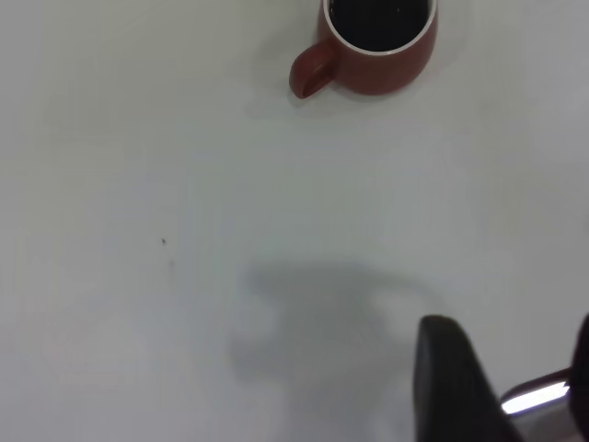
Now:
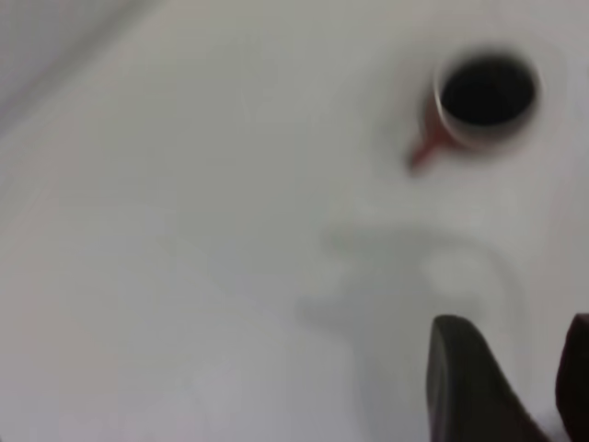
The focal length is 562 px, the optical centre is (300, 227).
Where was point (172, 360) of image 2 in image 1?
[145, 179]
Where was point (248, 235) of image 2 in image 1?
[273, 67]
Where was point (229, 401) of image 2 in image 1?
[196, 240]
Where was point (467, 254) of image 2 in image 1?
[506, 152]
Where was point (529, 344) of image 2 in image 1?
[542, 264]
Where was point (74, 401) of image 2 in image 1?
[17, 194]
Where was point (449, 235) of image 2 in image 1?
[494, 127]
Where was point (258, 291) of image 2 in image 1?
[265, 131]
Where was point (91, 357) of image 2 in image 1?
[53, 151]
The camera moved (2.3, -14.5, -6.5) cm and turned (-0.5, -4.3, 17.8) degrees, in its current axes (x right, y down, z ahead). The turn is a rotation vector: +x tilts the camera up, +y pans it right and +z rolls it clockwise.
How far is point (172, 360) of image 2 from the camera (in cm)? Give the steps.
Same point in image 1: (145, 179)
Lens distortion: small
With the camera's turn undone = (145, 179) rotated by (0.5, 4.3, -17.8) degrees = (181, 217)
Disparity in y = 217 - 360 = -143 px
Pixels from centre = 217 - 227 = -10 px
Depth = (focal length * move down - pixels from centre * move ahead) / disparity = (562 * (-14.5) - (-10) * (-6.5)) / (-143) = (-8149 - 65) / (-143) = -8214 / (-143) = 57.4 cm
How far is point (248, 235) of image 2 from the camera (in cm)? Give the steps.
Same point in image 1: (273, 67)
Lens distortion: small
With the camera's turn undone = (273, 67) rotated by (0.5, 4.3, -17.8) degrees = (266, 72)
Disparity in y = 72 - 235 = -163 px
Pixels from centre = 72 - 227 = -155 px
Depth = (focal length * move down - pixels from centre * move ahead) / disparity = (562 * (-14.5) - (-155) * (-6.5)) / (-163) = (-8149 - 1007.5) / (-163) = -9156.5 / (-163) = 56.2 cm
